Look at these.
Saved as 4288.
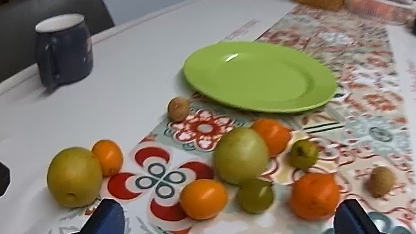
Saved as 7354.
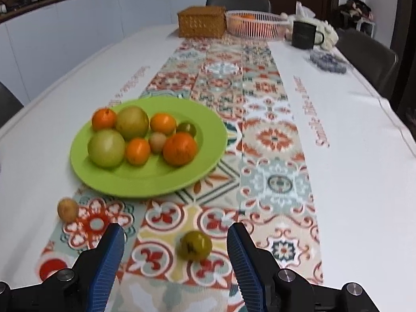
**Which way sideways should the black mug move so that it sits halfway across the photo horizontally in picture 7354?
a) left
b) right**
a) left

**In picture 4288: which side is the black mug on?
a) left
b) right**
a) left

